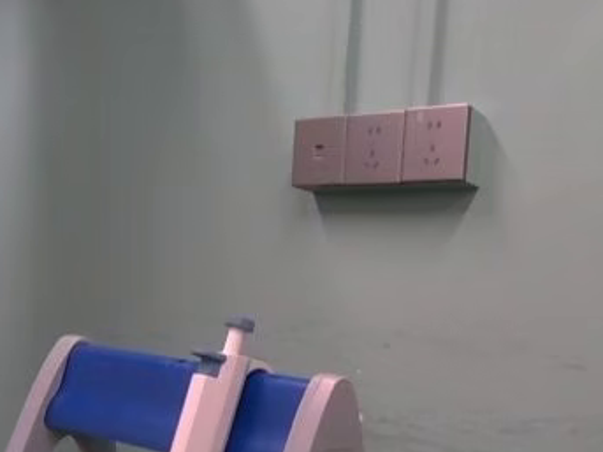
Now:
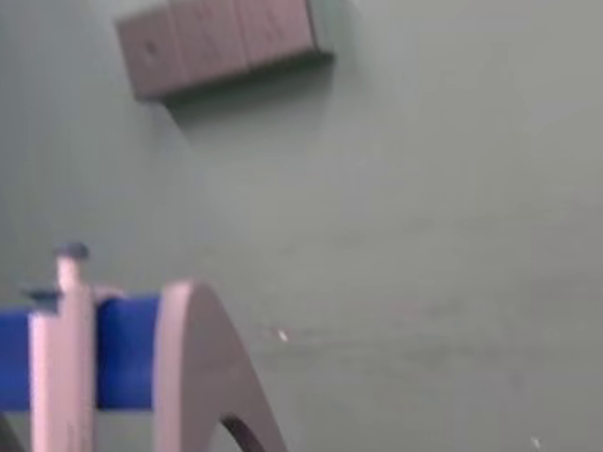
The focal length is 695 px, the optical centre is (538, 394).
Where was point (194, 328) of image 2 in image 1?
[329, 417]
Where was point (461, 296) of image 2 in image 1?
[538, 422]
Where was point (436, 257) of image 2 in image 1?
[524, 382]
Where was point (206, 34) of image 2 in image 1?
[371, 147]
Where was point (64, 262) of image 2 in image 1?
[232, 333]
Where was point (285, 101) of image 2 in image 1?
[423, 215]
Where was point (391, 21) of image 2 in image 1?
[535, 173]
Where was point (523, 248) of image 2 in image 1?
out of view
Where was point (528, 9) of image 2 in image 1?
out of view
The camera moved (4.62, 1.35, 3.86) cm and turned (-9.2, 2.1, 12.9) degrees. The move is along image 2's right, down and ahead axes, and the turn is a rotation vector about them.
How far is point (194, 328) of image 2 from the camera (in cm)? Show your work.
In image 1: (329, 417)
Lens distortion: small
Corrected for the turn = (329, 417) rotated by (9.2, -2.1, -12.9) degrees = (299, 355)
Parallax in x = 299 − 194 = 105 px
Pixels from centre = 299 − 538 = -239 px
Depth = (focal length × move right − pixels from centre × move ahead) / parallax = (695 × 4.62 − (-239) × 3.86) / 105 = (3210.9 − (-922.54)) / 105 = 4133.44 / 105 = 39.4 cm
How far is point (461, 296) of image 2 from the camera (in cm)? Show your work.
In image 1: (538, 422)
Lens distortion: small
Corrected for the turn = (538, 422) rotated by (9.2, -2.1, -12.9) degrees = (506, 313)
Parallax in x = 506 − 461 = 45 px
Pixels from centre = 506 − 538 = -32 px
Depth = (focal length × move right − pixels from centre × move ahead) / parallax = (695 × 4.62 − (-32) × 3.86) / 45 = (3210.9 − (-123.52)) / 45 = 3334.42 / 45 = 74.1 cm
